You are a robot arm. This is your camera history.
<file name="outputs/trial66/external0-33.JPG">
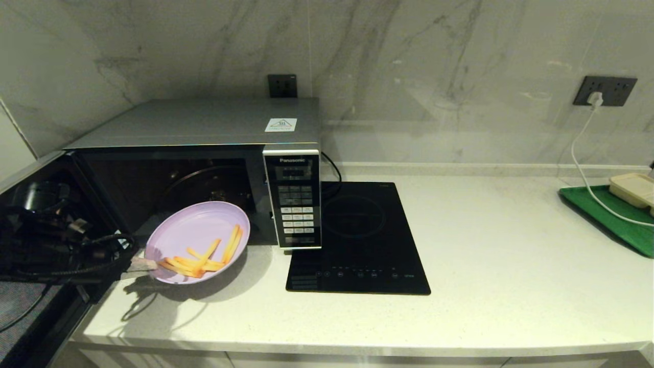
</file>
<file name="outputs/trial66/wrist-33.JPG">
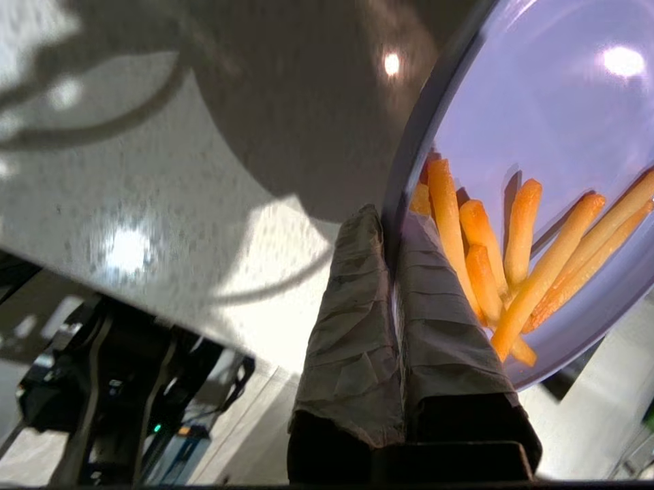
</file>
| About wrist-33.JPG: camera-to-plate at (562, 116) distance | 15.5 cm |
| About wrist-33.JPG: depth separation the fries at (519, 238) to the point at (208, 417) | 83.8 cm |
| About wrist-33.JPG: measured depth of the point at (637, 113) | 17.2 cm |
